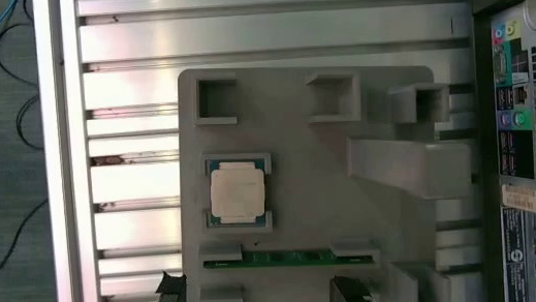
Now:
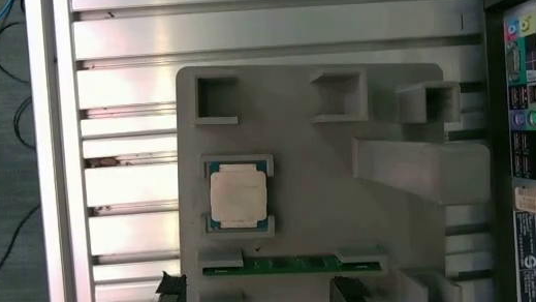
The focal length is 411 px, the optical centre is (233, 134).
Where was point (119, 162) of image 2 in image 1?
[123, 161]
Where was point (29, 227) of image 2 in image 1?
[32, 225]
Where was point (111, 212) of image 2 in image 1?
[115, 208]
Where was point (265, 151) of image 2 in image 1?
[264, 150]
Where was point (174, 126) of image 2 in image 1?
[176, 126]
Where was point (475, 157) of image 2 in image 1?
[457, 155]
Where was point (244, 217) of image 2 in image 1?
[243, 213]
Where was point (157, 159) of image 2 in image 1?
[160, 158]
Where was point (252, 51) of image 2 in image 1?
[251, 54]
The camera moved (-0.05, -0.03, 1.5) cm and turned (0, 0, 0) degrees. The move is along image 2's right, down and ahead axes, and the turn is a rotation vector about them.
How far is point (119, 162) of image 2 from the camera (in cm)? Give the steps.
In image 1: (123, 161)
Lens distortion: small
Corrected for the turn = (123, 161) rotated by (0, 0, 0) degrees = (123, 161)
Disparity in x = 123 - 119 = 4 px, too small to triangulate
Estimated depth ≈ 33.5 cm
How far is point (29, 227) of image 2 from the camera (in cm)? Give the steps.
In image 1: (32, 225)
Lens distortion: small
Corrected for the turn = (32, 225) rotated by (0, 0, 0) degrees = (32, 225)
Disparity in x = 32 - 29 = 3 px, too small to triangulate
Estimated depth ≈ 115.1 cm
